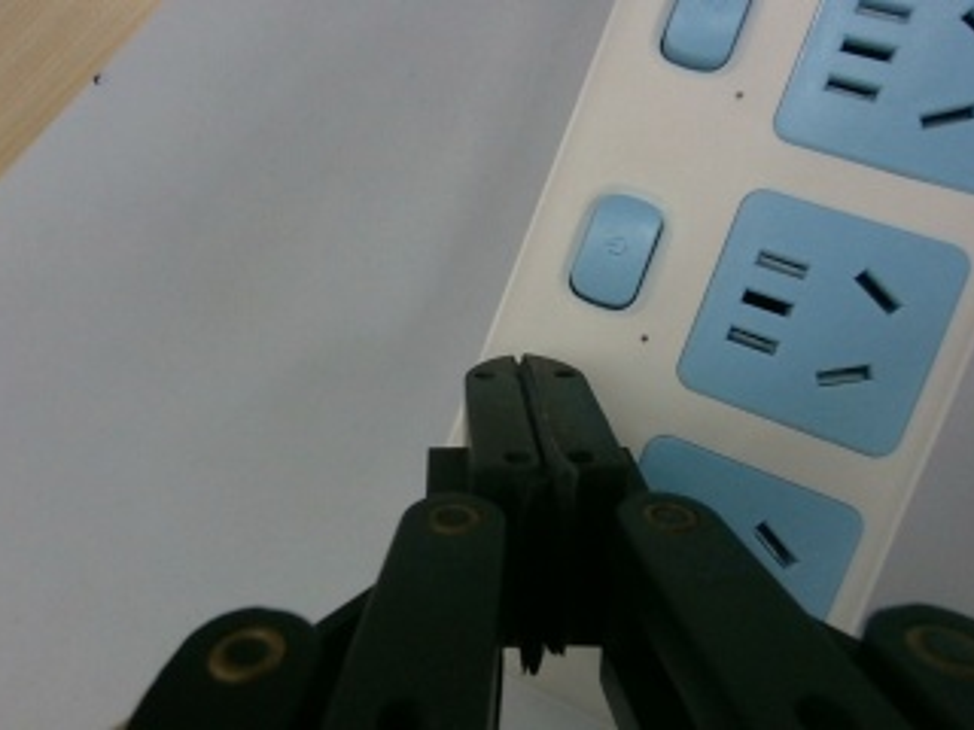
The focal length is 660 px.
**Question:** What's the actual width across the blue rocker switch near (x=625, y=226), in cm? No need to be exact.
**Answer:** 1 cm, roughly.

